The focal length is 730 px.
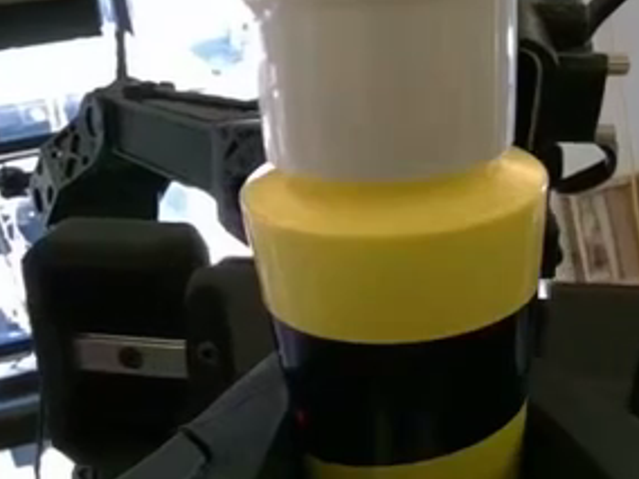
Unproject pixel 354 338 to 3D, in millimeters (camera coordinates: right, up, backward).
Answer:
(4, -10, -73)

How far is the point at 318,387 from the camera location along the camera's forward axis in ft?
0.255

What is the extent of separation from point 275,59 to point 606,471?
4.9 cm

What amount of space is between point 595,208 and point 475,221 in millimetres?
3605

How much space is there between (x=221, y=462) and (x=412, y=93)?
0.125ft

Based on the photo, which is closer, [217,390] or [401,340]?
[401,340]

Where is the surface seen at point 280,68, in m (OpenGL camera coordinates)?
(-0.004, 0.016, -0.068)

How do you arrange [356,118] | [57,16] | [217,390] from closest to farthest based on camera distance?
[356,118] → [217,390] → [57,16]

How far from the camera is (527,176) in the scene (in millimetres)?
73

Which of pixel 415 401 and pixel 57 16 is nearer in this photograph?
pixel 415 401

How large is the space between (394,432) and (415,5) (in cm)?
4.3

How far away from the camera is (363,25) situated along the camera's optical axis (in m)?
0.063

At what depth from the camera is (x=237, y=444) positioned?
2.80 inches

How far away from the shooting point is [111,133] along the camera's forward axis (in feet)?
1.386

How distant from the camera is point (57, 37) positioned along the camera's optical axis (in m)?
3.179

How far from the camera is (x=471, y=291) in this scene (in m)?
0.071

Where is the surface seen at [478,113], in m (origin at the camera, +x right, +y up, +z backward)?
(0.015, 0.012, -0.068)

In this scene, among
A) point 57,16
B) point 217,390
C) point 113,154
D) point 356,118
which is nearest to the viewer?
point 356,118

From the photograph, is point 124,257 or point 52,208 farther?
point 52,208

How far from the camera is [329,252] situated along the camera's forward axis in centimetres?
6.9

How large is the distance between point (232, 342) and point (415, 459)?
0.261 feet

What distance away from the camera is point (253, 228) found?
2.98 inches

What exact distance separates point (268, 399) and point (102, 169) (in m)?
0.395
